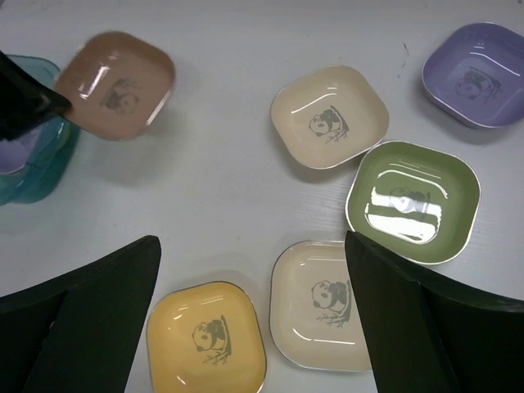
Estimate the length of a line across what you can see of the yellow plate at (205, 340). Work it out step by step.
True span ≈ 14.2 cm
Edge pixels: (147, 337), (260, 337)
Span in pixels = 260 - 147 = 113 px
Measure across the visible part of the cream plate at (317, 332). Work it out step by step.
True span ≈ 15.1 cm
Edge pixels: (297, 244), (326, 369)
Span in pixels = sqrt((326 - 297)^2 + (369 - 244)^2) = 128 px
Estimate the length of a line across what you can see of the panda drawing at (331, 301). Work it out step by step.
True span ≈ 5.0 cm
Edge pixels: (331, 282), (331, 324)
Span in pixels = 324 - 282 = 42 px
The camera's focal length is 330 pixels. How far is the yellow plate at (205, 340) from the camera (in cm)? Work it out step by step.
Distance from the camera = focal length * true span / span in pixels = 330 * 14.2 / 113 = 41.5 cm
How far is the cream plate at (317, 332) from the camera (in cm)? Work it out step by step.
Distance from the camera = focal length * true span / span in pixels = 330 * 15.1 / 128 = 38.9 cm
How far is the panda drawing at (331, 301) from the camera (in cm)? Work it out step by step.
Distance from the camera = focal length * true span / span in pixels = 330 * 5.0 / 42 = 39.3 cm
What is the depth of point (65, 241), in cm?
49.6
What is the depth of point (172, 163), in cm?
50.1
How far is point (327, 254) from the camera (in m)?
0.420
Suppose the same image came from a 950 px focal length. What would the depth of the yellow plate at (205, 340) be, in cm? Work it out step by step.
Distance from the camera = focal length * true span / span in pixels = 950 * 14.2 / 113 = 119.4 cm
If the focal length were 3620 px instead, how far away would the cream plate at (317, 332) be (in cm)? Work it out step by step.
Distance from the camera = focal length * true span / span in pixels = 3620 * 15.1 / 128 = 427.0 cm
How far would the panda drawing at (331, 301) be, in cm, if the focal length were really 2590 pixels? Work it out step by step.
Distance from the camera = focal length * true span / span in pixels = 2590 * 5.0 / 42 = 308.3 cm
